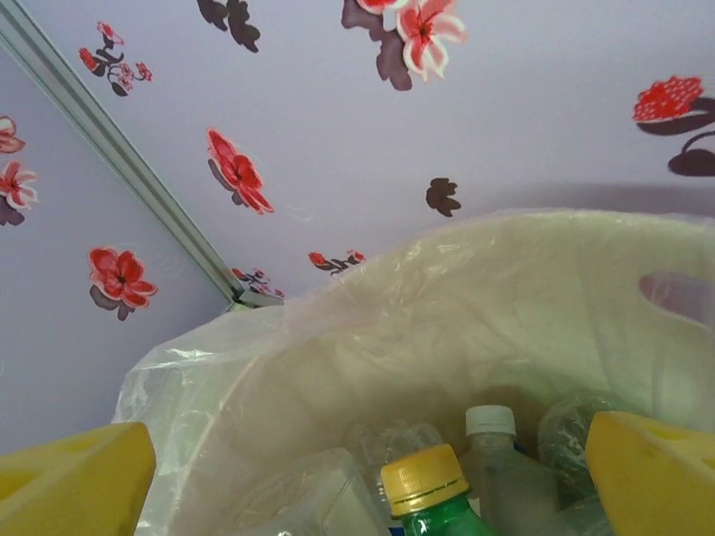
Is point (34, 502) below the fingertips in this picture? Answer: yes
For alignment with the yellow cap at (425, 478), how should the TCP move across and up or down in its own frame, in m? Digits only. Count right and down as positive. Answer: 0.021, 0.061
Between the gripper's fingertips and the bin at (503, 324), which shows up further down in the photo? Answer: the gripper's fingertips
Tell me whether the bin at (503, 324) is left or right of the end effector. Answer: right
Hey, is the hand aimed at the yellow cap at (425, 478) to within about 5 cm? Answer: no
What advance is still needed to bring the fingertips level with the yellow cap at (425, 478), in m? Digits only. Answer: 0.040
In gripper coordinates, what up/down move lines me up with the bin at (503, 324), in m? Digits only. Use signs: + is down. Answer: 0.066
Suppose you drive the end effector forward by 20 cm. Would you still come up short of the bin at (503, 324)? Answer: no
